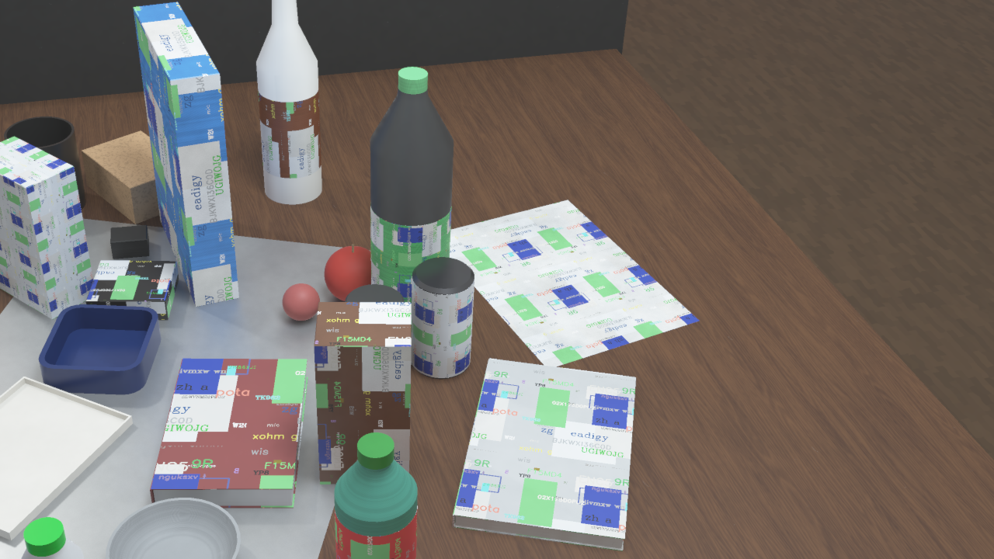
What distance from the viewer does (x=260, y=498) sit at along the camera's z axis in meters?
1.147

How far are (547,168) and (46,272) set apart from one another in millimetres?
694

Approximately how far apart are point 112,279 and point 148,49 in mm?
267

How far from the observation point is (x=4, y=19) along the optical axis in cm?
170.6

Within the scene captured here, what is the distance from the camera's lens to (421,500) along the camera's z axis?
3.847ft

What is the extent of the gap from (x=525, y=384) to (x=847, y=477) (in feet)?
1.129

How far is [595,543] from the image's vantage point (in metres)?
1.135

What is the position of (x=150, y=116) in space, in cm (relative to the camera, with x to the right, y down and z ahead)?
(-41.0, -19.3, 143.1)

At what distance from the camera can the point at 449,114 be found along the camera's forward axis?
182.4 centimetres

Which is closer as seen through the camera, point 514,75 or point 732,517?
point 732,517

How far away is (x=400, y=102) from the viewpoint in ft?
4.050

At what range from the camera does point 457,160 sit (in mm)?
1713

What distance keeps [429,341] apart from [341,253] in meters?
0.183

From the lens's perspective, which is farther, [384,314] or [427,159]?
[427,159]

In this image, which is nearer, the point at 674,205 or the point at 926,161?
the point at 674,205

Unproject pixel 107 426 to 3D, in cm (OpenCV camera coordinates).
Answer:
(-39.5, 14.9, 122.8)

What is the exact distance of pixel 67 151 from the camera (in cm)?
150.0

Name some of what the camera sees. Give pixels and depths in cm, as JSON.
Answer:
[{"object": "bottle", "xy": [409, 185], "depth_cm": 125.4}, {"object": "can", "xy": [442, 317], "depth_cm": 126.7}]
